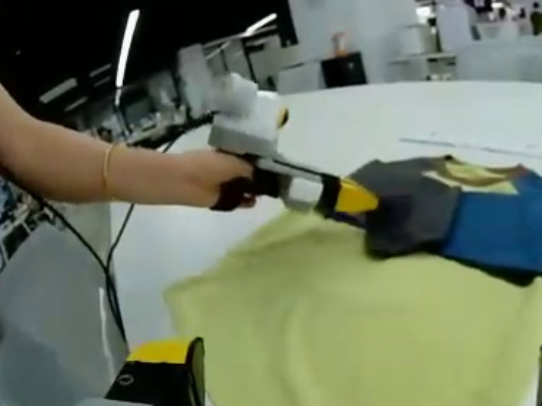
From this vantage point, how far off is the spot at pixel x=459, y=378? 14.8 cm
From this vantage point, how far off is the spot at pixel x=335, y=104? 109.2 cm
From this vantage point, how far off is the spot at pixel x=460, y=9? 171.8 cm
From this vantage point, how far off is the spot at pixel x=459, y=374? 15.1 cm
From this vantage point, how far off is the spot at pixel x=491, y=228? 24.4 cm
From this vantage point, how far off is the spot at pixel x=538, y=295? 16.0 cm
